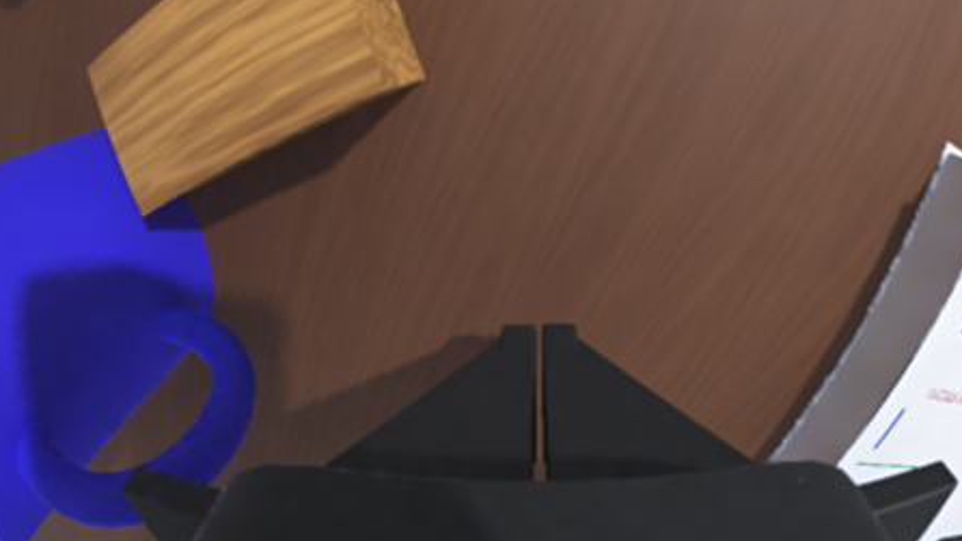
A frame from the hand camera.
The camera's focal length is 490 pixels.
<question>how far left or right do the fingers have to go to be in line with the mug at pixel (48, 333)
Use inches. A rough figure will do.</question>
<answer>Measured sideways from the fingers, the position of the mug at pixel (48, 333) is 4 in left.</answer>
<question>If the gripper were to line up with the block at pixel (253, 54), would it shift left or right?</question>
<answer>To reach the block at pixel (253, 54), the hand has to go left.</answer>
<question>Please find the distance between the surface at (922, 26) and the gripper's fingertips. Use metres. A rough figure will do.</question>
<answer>The gap between the jaw tips and the surface at (922, 26) is about 0.12 m.</answer>
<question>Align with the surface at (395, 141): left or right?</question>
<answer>The surface at (395, 141) lies to the gripper's left.</answer>
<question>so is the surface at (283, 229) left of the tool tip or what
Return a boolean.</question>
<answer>true</answer>
